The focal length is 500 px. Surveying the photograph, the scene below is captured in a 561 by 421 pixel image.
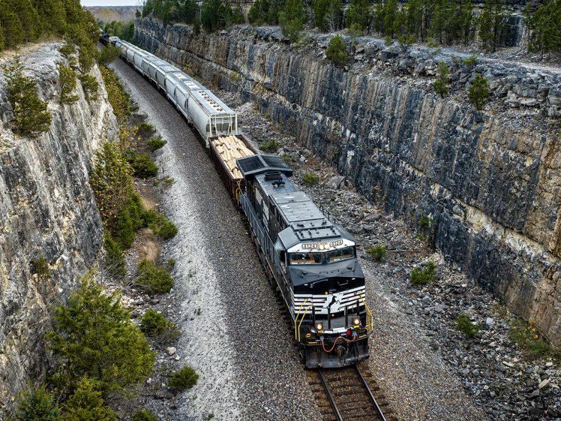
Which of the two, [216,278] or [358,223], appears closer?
[216,278]

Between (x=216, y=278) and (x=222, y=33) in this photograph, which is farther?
(x=222, y=33)

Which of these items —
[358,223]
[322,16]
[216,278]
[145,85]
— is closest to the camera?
[216,278]

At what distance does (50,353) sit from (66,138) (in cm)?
969

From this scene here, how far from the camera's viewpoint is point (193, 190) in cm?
2931

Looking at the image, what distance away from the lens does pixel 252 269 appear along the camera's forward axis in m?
21.4

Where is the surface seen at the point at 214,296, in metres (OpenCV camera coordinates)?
(-2.52, 3.35, 19.82)

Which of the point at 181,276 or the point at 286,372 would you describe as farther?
the point at 181,276

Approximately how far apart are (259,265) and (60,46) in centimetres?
1861

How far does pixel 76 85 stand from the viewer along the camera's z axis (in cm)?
2460

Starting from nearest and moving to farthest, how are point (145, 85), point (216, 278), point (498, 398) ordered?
point (498, 398)
point (216, 278)
point (145, 85)

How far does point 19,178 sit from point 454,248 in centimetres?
1613

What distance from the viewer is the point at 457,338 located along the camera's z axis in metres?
17.2

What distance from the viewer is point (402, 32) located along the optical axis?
3221 centimetres

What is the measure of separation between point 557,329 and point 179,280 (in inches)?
571

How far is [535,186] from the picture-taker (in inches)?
660

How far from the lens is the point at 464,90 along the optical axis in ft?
72.1

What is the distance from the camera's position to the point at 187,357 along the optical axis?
17227 millimetres

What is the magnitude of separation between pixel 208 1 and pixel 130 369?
182 feet

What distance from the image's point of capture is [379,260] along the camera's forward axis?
22.4m

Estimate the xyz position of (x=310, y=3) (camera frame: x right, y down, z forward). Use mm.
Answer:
(2741, -18791, 45670)

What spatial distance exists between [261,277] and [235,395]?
250 inches

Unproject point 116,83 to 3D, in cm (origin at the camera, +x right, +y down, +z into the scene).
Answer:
(-1378, -1073, 4372)
